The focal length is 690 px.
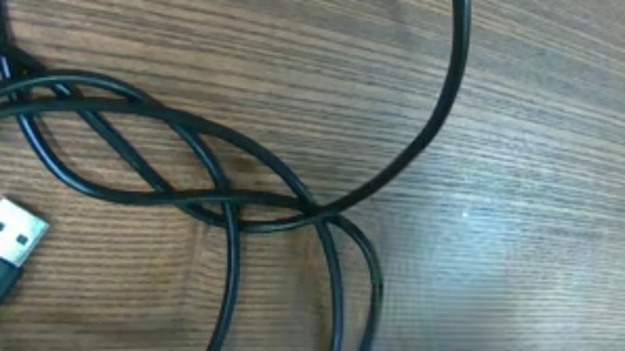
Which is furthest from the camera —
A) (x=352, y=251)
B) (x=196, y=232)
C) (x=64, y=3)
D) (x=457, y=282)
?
(x=457, y=282)

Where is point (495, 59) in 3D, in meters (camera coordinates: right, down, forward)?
(0.063, -0.040, 0.232)

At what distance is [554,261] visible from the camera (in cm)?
26.2

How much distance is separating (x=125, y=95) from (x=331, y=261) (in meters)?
0.08

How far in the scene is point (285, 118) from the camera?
0.20 m

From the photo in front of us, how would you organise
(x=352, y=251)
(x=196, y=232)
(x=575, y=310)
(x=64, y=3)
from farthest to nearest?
(x=575, y=310)
(x=352, y=251)
(x=196, y=232)
(x=64, y=3)

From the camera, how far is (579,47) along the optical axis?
0.25m

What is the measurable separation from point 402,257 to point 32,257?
0.11 metres

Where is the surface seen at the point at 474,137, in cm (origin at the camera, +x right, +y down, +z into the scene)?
(5.6, -1.3, 23.3)

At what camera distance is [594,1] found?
0.25m

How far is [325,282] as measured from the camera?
8.46 inches

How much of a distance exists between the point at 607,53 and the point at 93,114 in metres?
0.19

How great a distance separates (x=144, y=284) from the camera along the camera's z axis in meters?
0.19

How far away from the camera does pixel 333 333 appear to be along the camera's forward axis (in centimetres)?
21.6

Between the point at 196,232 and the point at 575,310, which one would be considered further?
the point at 575,310

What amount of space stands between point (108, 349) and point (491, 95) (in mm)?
146

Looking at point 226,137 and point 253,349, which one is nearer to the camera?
point 226,137

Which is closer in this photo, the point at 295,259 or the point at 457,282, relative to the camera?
the point at 295,259

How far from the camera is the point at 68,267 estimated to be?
0.587 ft

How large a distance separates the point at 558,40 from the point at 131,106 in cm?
15.5

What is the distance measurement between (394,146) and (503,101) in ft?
0.16

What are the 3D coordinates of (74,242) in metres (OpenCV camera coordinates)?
(-0.060, 0.017, 0.179)

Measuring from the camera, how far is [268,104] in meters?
0.20
